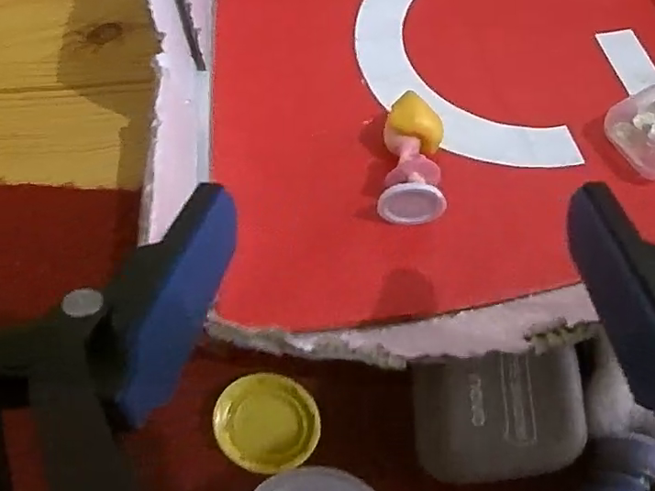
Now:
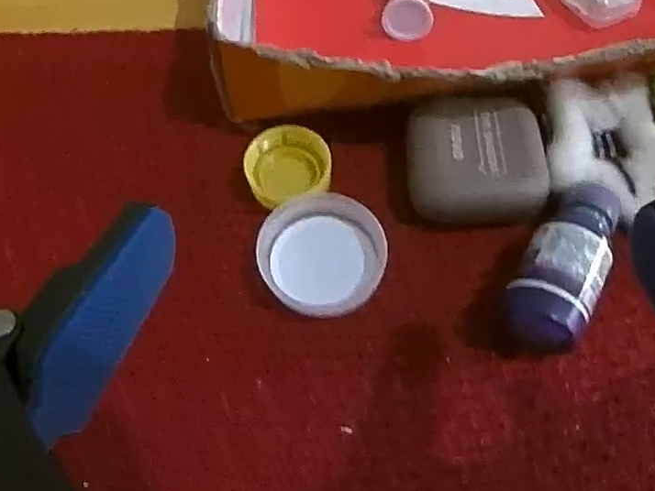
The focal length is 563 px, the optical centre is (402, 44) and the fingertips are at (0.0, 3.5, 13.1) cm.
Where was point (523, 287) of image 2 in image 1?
out of view
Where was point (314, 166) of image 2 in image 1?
[300, 415]
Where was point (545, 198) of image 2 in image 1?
[580, 451]
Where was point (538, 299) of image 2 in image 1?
out of view
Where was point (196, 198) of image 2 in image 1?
[154, 464]
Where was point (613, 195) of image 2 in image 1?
out of view
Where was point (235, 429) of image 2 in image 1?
out of view
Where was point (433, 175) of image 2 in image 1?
[448, 441]
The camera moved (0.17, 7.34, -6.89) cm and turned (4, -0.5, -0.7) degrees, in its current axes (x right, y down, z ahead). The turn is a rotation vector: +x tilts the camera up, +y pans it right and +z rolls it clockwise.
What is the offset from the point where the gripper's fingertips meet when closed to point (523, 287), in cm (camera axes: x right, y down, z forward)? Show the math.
Match in image 1: out of view, so can't triangulate
Depth ≈ 14.9 cm
Right of the camera ≈ 3.5 cm
Down from the camera ≈ 7.0 cm
Offset = (right, down, depth) - fingertips = (3.5, 7.0, 14.9) - (0.0, 3.5, 13.1) = (3.5, 3.5, 1.8) cm
Would closing now pinch that exact spot? no
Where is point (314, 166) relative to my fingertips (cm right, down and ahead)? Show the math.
Match in image 1: (300, 415)
Lens distortion: too large to triangulate
Depth ≈ 19.5 cm
Right of the camera = (x - centre x) · depth / focal length = (314 - 402) · 19.5 / 563 = -3.0 cm
Down from the camera = (y - centre y) · depth / focal length = (166 - 44) · 19.5 / 563 = 4.2 cm
Offset = (right, down, depth) - fingertips = (-3.0, 4.2, 19.5) - (0.0, 3.5, 13.1) = (-3.0, 0.7, 6.4) cm
Would closing now pinch that exact spot? no
